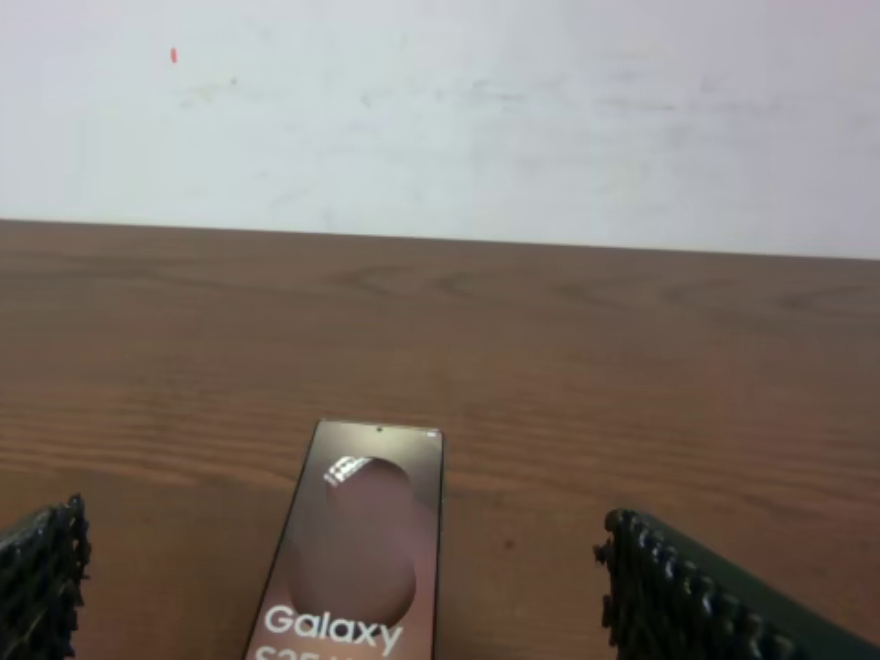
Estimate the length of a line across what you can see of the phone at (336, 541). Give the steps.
Physical size ≈ 7.5 cm
Edges: (281, 539), (438, 546)
Size in the image = √((438 - 281)² + (546 - 539)²) = 157 px
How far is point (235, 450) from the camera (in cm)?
34.6
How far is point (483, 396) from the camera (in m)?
0.40
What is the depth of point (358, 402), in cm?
38.8
